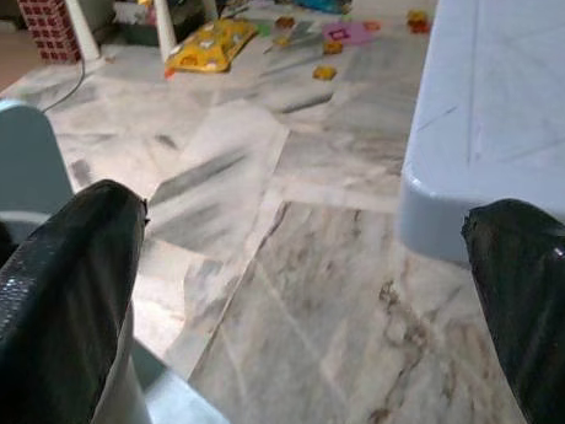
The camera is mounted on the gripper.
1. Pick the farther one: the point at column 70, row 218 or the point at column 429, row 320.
The point at column 429, row 320
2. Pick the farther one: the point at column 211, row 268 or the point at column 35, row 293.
The point at column 211, row 268
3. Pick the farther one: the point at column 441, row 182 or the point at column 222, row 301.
The point at column 222, row 301
